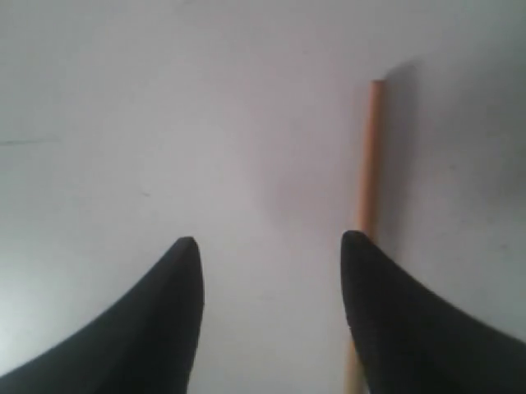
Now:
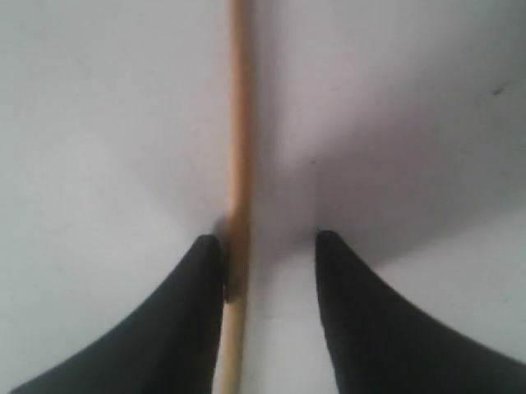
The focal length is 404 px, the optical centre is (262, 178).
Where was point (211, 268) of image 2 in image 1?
on the gripper
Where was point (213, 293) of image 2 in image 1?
on the gripper
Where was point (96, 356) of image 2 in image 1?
on the gripper
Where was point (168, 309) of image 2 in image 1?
on the gripper
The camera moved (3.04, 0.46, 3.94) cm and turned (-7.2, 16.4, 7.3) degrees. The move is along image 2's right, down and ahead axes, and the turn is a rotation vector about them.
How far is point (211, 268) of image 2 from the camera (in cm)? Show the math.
Same point in image 1: it moves with the camera, so can't triangulate
Depth ≈ 11.0 cm
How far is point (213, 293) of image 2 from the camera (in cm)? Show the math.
Same point in image 1: it moves with the camera, so can't triangulate
Depth ≈ 10.7 cm
